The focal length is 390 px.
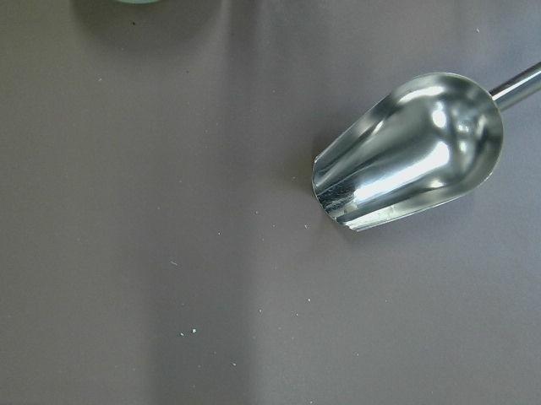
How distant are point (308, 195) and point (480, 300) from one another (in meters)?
0.170

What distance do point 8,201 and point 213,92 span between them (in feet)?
0.675

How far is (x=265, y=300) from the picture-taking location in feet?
1.099

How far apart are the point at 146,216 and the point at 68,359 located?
0.467 feet

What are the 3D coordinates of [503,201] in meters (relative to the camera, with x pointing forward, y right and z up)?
(0.331, 0.197, 0.000)

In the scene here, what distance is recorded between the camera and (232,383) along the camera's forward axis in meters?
0.334

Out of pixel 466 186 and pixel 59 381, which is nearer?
pixel 466 186

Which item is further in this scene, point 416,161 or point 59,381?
point 59,381

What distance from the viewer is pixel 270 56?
0.341m

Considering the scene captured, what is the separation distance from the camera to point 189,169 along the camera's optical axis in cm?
34.0

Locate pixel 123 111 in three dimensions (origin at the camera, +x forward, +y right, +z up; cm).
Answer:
(34.4, -13.0, 7.9)

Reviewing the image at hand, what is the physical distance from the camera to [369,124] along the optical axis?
0.313m

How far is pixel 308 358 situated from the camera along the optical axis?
33.3 centimetres

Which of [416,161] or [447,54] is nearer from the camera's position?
[416,161]

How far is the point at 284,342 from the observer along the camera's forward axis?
0.334 m

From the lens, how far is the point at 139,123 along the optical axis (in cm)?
34.3

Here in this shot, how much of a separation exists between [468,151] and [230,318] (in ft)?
0.773

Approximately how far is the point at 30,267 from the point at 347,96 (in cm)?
31.5

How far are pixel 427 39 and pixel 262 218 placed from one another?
0.210 metres

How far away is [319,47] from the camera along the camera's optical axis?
34.0 centimetres

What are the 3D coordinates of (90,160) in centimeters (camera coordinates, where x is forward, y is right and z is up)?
(34.3, -15.9, 3.6)
